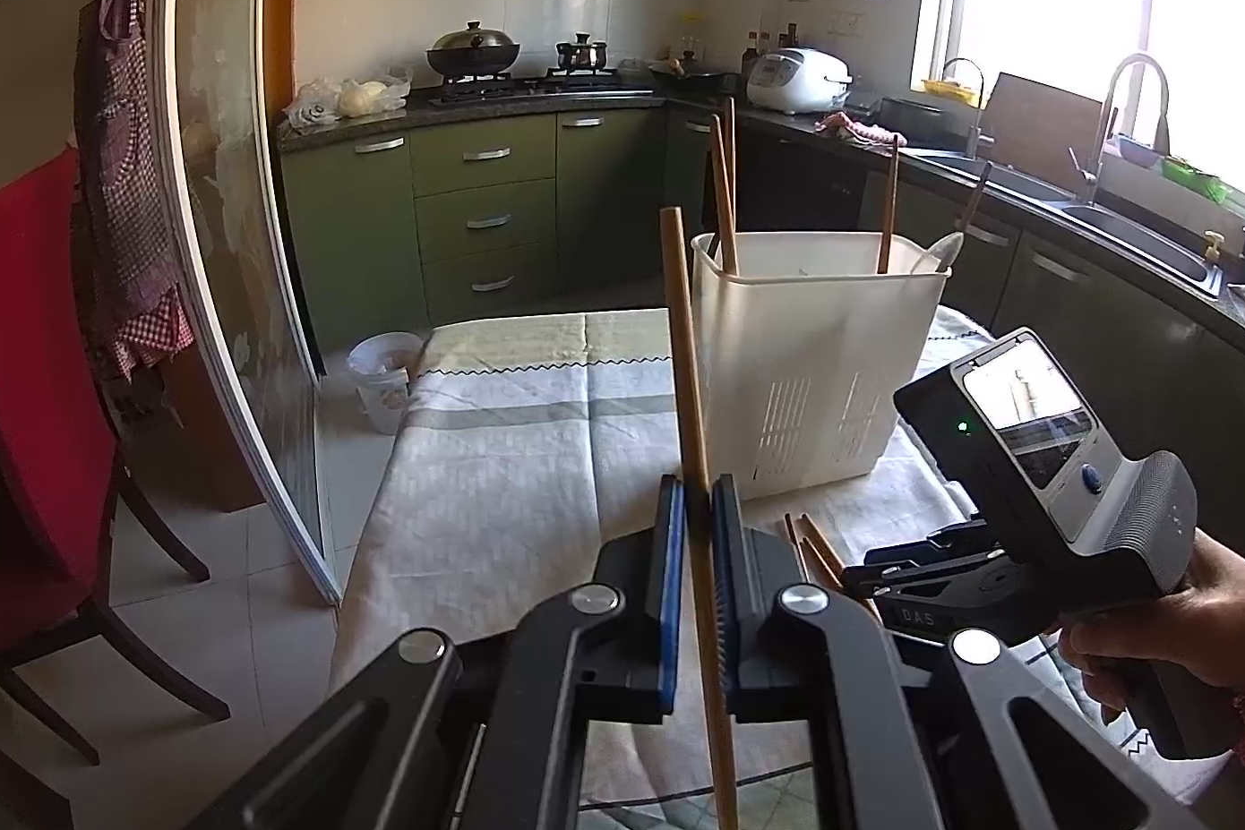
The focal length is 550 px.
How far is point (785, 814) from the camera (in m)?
0.178
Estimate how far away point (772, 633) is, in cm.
7.7
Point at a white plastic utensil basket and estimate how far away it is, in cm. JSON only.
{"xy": [805, 343], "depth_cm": 28.3}
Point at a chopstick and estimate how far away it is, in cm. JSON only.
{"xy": [885, 242], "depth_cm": 33.4}
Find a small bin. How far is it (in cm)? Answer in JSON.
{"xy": [382, 363], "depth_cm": 141.5}
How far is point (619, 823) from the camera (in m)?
0.170
